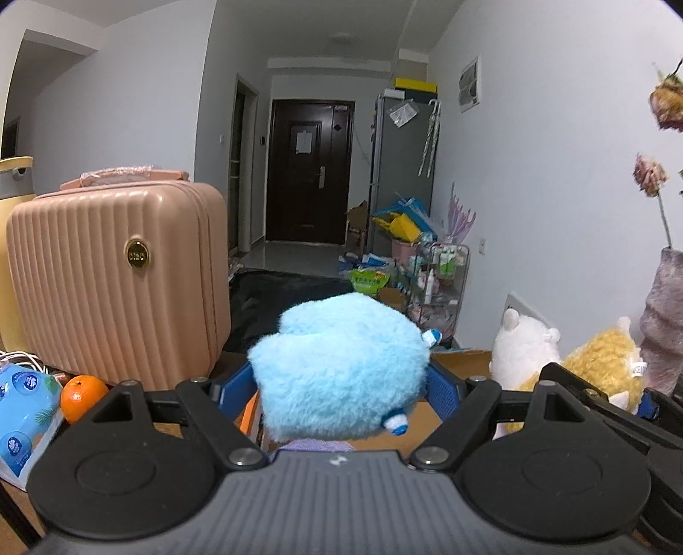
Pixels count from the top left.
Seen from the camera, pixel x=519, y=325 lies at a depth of 20.7 cm.
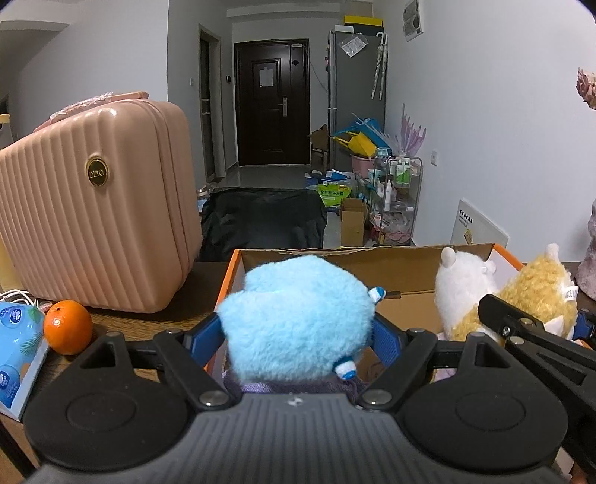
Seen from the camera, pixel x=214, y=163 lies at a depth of 366.1 cm.
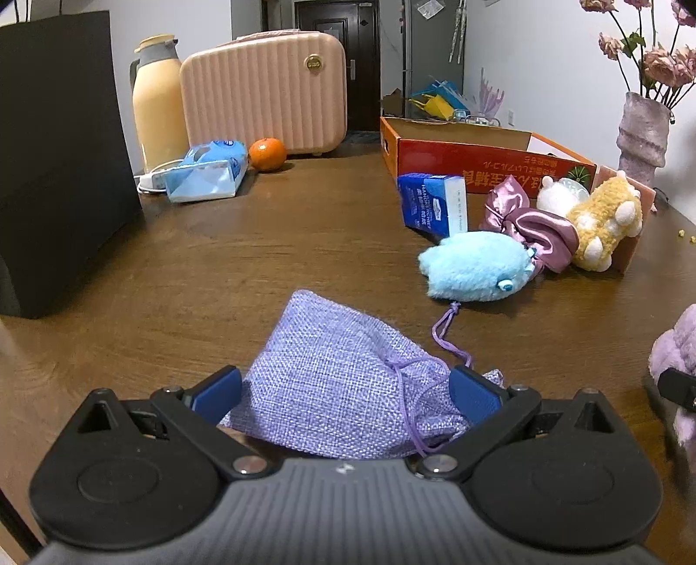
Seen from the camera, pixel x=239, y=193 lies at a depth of 43.3 cm.
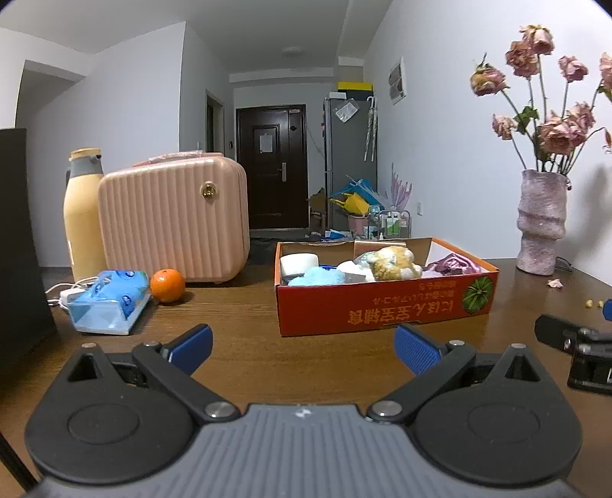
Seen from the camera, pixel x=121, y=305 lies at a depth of 33.4 cm.
